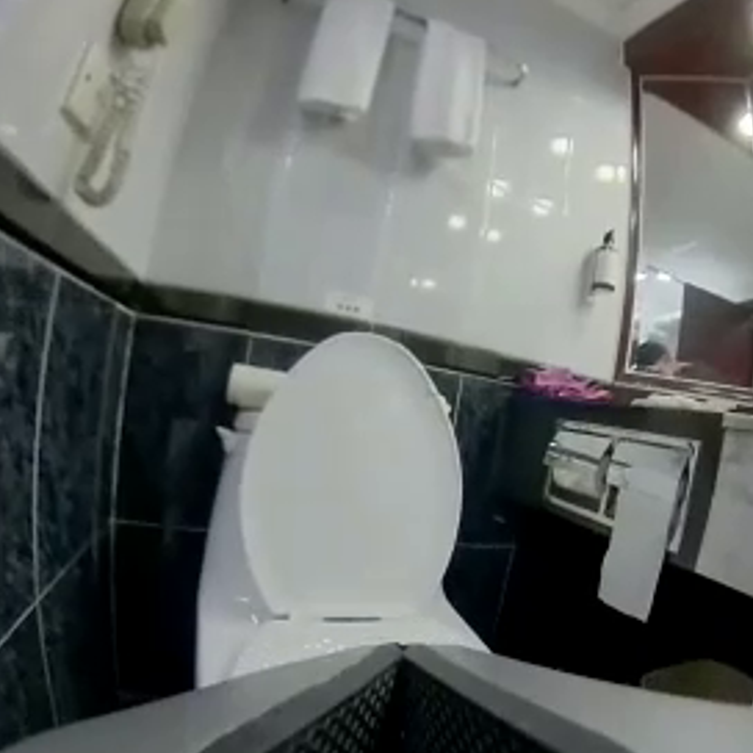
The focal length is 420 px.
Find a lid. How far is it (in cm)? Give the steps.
Location: (352, 463)
Edges: (245, 474), (460, 474)
Size in the image = 460 - 245 = 215 px
Real size: about 34.4 cm
Distance from the camera = focal length * real size / size in the image = 420 * 34.4 / 215 = 67.2 cm
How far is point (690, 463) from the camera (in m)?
0.529
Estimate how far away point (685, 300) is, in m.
1.036
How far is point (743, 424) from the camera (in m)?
0.456
